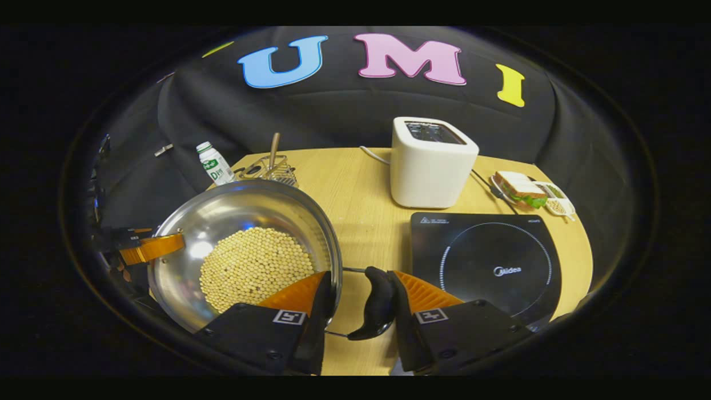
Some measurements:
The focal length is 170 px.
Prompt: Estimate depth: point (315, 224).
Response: Relative to the camera, point (315, 224) sits at a depth of 169 millimetres.

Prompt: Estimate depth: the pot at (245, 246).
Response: Relative to the camera, the pot at (245, 246) sits at a depth of 193 millimetres.

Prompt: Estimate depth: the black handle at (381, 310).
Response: Relative to the camera, the black handle at (381, 310) sits at a depth of 86 millimetres.

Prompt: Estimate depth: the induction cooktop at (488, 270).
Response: Relative to the camera, the induction cooktop at (488, 270) sits at a depth of 150 millimetres.

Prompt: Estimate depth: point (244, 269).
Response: Relative to the camera, point (244, 269) sits at a depth of 167 millimetres.

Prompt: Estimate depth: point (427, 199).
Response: Relative to the camera, point (427, 199) sits at a depth of 291 millimetres.

